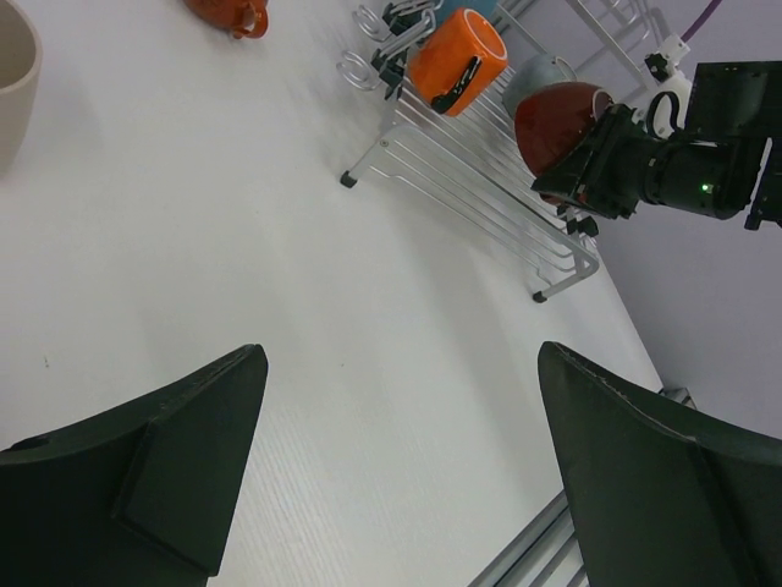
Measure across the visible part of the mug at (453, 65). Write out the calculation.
True span ≈ 11.6 cm
Edge pixels: (423, 96), (493, 26)
Span in the image = √((493 − 423)² + (96 − 26)²) = 99 px
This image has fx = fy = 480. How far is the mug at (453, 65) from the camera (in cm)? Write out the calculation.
Depth = focal length × true span / span in the image = 480 × 11.6 / 99 = 56.2 cm
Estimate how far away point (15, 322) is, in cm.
27.7
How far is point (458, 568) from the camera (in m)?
0.400
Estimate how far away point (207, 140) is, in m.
0.403
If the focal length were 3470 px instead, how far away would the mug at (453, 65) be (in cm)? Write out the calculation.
Depth = focal length × true span / span in the image = 3470 × 11.6 / 99 = 406.6 cm
